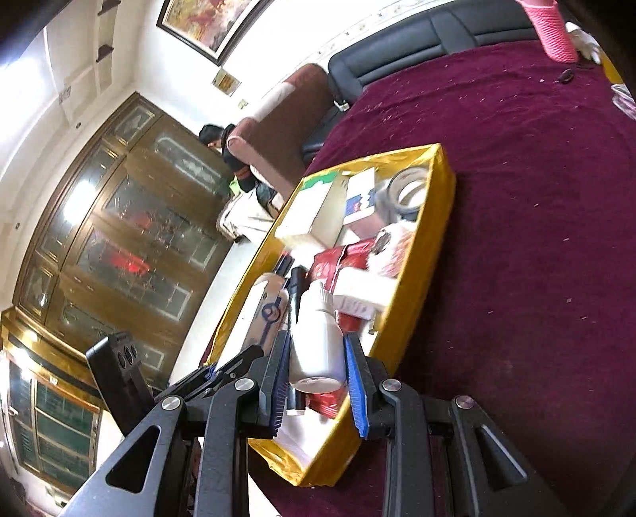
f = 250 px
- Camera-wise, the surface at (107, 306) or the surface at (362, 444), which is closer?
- The surface at (362, 444)
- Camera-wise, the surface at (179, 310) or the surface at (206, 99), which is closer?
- The surface at (206, 99)
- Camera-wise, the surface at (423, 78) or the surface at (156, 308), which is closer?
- The surface at (423, 78)
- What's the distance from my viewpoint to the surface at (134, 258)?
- 2.30 meters
